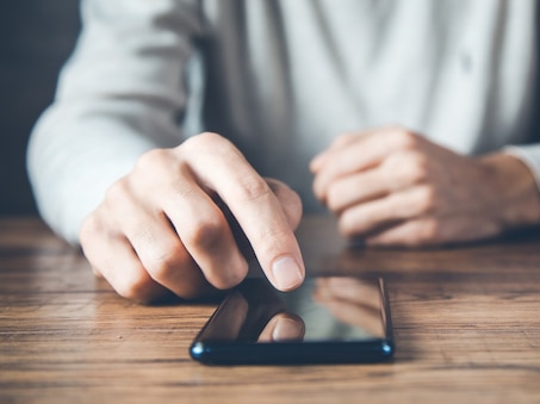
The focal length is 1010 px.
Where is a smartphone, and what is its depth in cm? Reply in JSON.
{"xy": [299, 324], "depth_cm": 38.8}
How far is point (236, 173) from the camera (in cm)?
43.0
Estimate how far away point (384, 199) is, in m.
0.57
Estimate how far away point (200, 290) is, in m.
0.44
